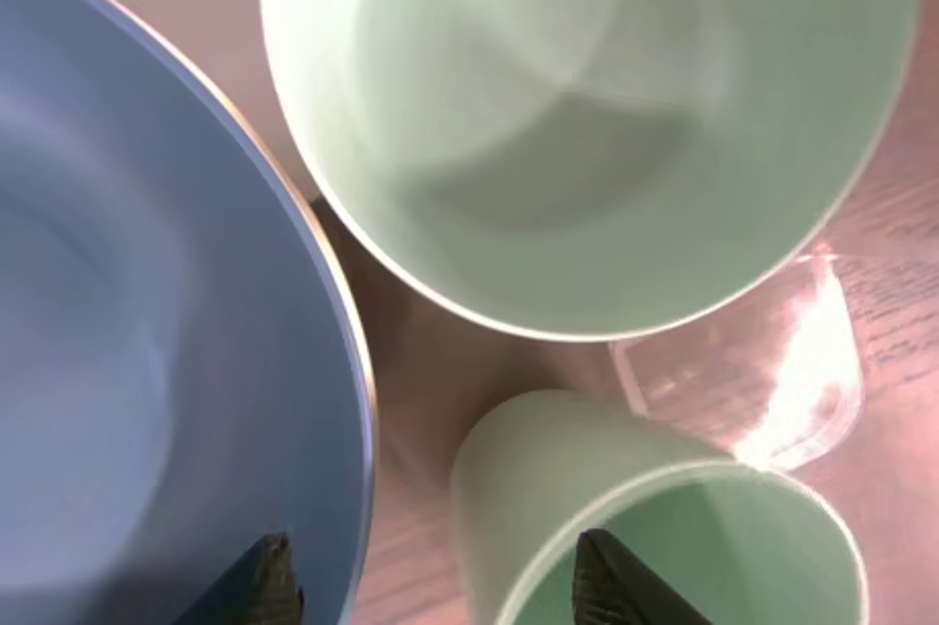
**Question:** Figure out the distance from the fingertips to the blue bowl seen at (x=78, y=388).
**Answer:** 11.0 cm

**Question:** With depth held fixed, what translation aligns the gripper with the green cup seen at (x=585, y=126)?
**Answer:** right: 3.6 cm; up: 4.5 cm

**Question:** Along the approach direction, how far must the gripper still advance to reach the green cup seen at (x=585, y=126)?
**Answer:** 10.0 cm

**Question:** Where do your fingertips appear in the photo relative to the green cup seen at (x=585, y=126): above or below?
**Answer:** below

